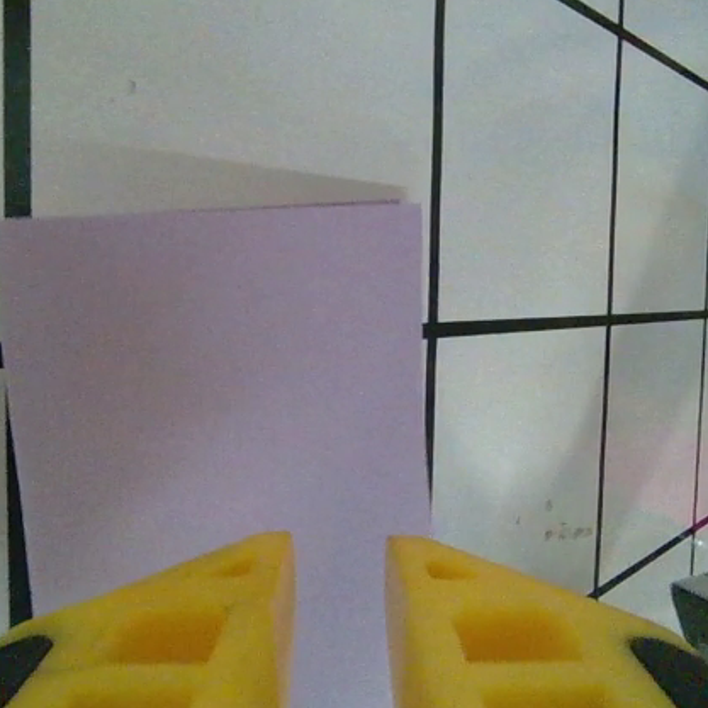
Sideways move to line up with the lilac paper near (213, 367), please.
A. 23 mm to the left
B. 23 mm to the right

A

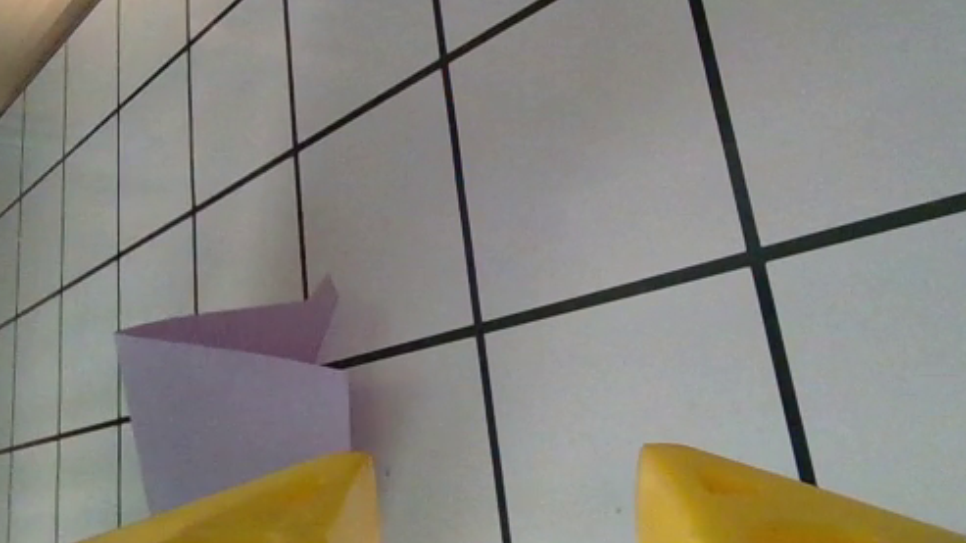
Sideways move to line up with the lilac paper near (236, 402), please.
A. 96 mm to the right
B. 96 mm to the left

B

